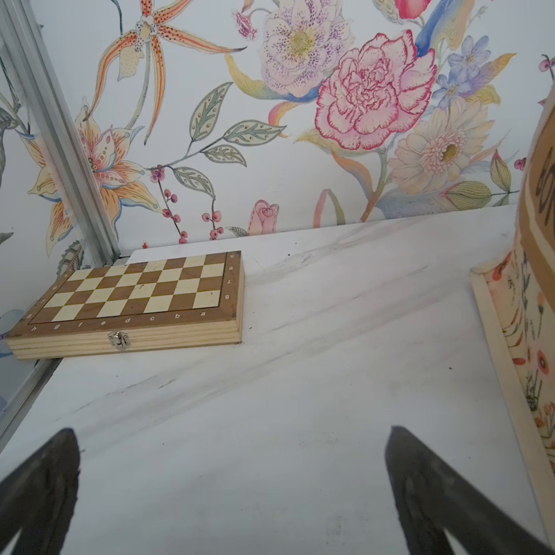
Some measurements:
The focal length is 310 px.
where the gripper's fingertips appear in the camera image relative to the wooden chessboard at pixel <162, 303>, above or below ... below
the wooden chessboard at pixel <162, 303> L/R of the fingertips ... left
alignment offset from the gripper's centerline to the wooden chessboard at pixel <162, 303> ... 0.074 m to the left, 0.086 m down
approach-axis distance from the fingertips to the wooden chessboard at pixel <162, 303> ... 0.211 m
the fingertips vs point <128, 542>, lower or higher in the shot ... higher
